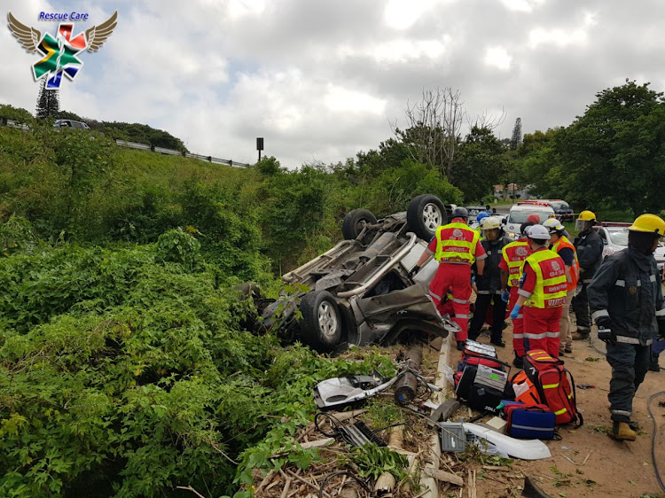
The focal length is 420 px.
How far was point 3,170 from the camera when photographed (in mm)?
9688

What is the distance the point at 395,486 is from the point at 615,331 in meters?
2.63

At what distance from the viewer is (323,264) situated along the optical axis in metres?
7.12

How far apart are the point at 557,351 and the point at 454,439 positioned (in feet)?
7.33

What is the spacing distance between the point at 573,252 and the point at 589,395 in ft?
6.58

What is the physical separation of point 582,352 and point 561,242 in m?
1.67

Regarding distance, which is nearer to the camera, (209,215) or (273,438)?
(273,438)

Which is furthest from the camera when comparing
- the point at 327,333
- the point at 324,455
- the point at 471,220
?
the point at 471,220

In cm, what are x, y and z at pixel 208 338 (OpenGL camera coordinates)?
(-126, -92, -429)

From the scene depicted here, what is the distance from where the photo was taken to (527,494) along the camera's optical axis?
2938mm

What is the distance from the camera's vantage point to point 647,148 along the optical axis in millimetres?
22469

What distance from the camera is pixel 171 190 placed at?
11469mm

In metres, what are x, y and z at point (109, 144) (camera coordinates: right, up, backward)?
(-4.90, 2.29, -9.26)

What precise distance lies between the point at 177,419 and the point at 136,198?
7.20 metres

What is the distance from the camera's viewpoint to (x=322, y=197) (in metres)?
12.0

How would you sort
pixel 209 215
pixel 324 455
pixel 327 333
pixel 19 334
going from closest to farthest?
1. pixel 324 455
2. pixel 19 334
3. pixel 327 333
4. pixel 209 215

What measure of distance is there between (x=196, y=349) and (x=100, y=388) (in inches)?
31.6

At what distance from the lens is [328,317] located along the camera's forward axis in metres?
5.24

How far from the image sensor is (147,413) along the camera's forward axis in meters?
3.13

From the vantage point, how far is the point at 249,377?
4062 millimetres

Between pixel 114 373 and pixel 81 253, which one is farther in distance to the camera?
pixel 81 253

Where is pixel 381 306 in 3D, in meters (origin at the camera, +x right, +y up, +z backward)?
(0.63, -0.73, -5.40)

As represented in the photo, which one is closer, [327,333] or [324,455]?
[324,455]
